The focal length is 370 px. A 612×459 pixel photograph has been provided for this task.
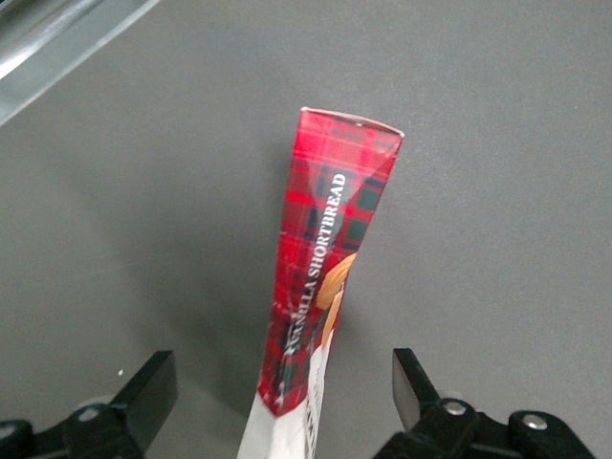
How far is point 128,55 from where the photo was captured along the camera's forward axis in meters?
0.24

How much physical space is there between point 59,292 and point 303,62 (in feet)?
0.77

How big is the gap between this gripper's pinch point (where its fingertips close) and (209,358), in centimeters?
12.8

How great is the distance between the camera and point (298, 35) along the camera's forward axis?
23.7 centimetres

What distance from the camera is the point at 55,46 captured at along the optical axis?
242 millimetres

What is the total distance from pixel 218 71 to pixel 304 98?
0.06 meters

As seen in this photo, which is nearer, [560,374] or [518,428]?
[518,428]

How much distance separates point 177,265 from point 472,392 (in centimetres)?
23.1

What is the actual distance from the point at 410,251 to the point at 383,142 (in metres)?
0.12

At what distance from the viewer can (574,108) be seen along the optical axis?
9.40 inches

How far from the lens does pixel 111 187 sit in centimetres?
25.5

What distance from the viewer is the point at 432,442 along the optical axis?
85 mm

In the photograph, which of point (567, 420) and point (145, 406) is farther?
point (567, 420)

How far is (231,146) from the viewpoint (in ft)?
0.81

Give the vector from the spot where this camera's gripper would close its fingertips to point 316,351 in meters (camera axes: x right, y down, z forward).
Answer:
(0.015, 0.002, 0.009)

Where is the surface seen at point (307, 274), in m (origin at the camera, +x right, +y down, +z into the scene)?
(-0.001, 0.016, 0.145)

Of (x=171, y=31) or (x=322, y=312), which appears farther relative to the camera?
(x=171, y=31)

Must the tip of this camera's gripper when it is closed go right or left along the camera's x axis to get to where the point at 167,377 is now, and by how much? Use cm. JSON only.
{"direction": "left", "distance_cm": 4.1}

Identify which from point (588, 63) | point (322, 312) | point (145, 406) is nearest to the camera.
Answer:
point (145, 406)

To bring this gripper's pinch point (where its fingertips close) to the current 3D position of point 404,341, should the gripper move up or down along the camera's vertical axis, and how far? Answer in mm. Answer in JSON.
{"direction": "down", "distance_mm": 24}

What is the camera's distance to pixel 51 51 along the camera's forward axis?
24.3 centimetres

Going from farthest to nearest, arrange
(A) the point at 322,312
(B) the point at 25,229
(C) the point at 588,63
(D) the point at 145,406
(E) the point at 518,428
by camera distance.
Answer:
(B) the point at 25,229 → (C) the point at 588,63 → (A) the point at 322,312 → (D) the point at 145,406 → (E) the point at 518,428

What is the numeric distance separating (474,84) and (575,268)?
5.62 inches

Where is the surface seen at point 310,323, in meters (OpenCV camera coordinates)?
(0.001, 0.036, 0.150)

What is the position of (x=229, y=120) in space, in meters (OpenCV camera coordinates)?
(-0.052, -0.076, 0.246)

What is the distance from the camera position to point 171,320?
267 millimetres

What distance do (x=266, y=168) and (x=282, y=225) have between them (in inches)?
4.24
